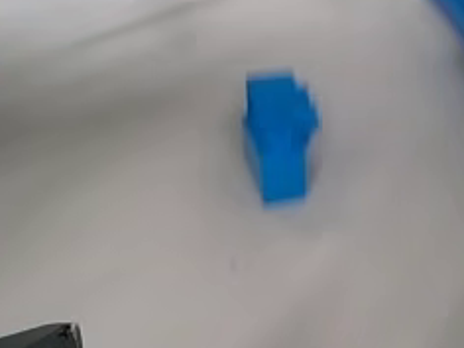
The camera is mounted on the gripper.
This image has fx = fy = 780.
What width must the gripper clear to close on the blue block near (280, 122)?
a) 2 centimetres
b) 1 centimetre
a) 2 centimetres
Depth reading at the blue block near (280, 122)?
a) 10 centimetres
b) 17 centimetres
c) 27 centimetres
c) 27 centimetres
